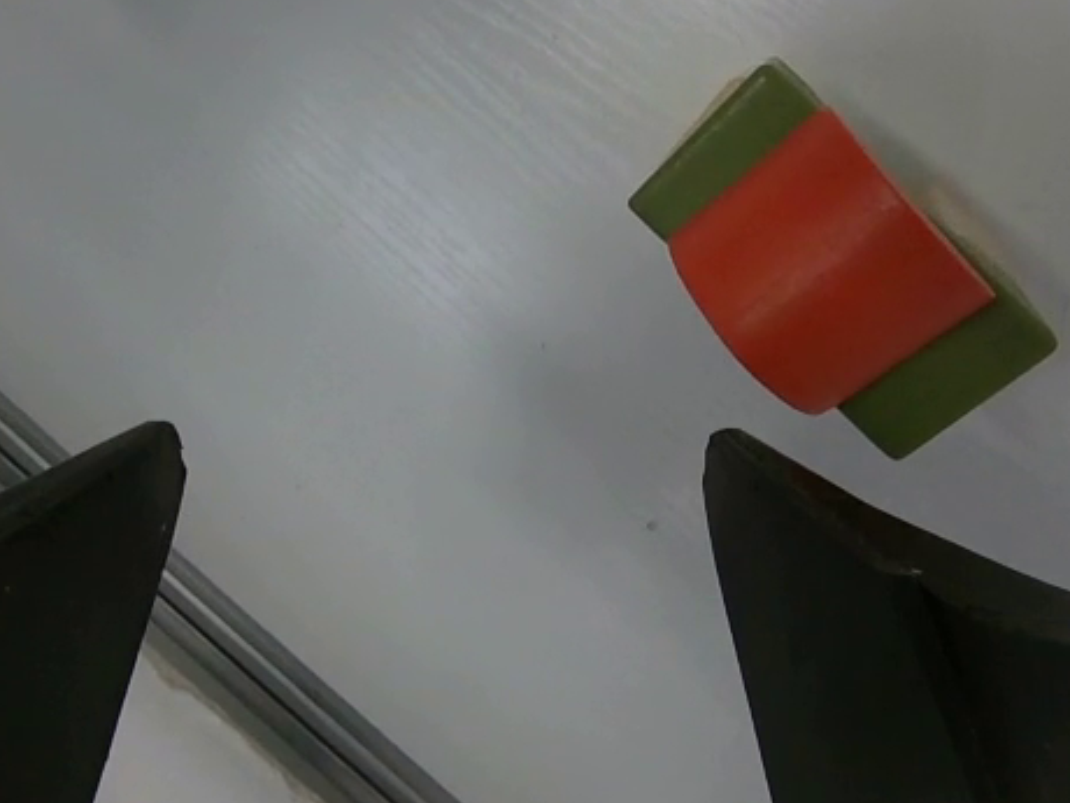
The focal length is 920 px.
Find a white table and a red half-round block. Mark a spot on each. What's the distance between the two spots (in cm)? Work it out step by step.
White table: pixel (294, 57), depth ~ 25.4 cm
Red half-round block: pixel (801, 250), depth ~ 12.4 cm
Offset in the image plane ~ 11.5 cm
Depth offset = 25.4 - 12.4 = 13.0 cm
Distance = sqrt(offset in the image plane**2 + depth offset**2) = sqrt(11.5**2 + 13.0**2) = 17.4 cm
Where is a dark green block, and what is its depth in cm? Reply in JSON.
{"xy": [954, 371], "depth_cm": 13.4}
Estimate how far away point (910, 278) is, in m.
0.12
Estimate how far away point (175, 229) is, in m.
0.29
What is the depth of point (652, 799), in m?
0.29
